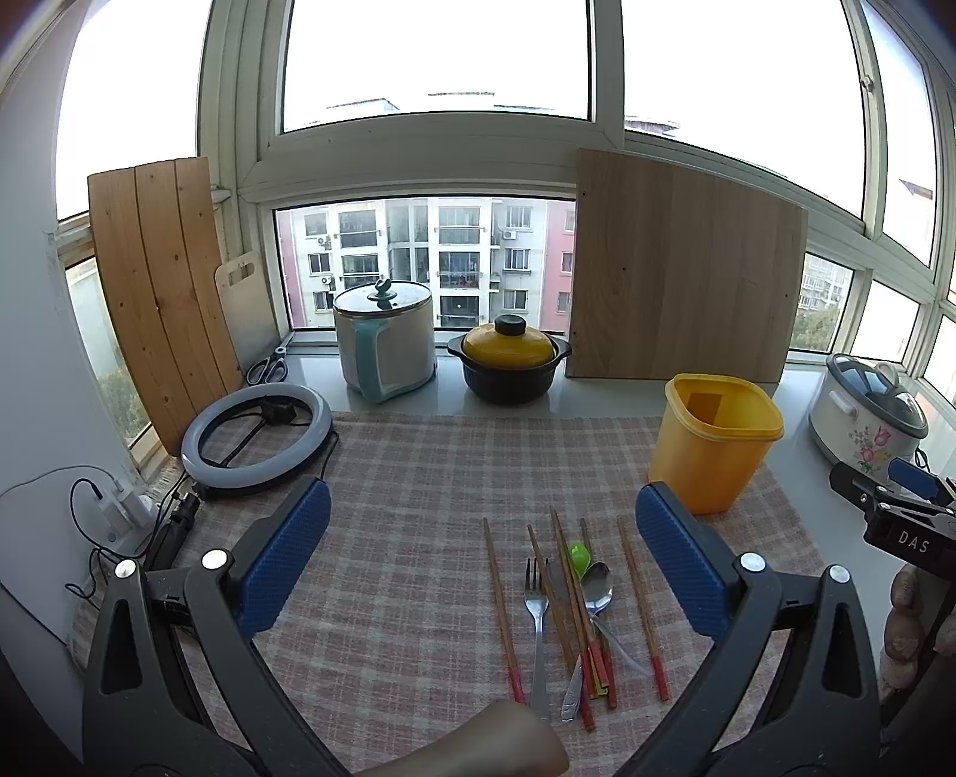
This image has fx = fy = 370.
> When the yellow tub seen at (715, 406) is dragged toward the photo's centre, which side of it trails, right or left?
right
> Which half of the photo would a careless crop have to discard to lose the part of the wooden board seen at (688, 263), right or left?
right
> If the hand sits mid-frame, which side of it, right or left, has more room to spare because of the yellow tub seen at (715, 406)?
left
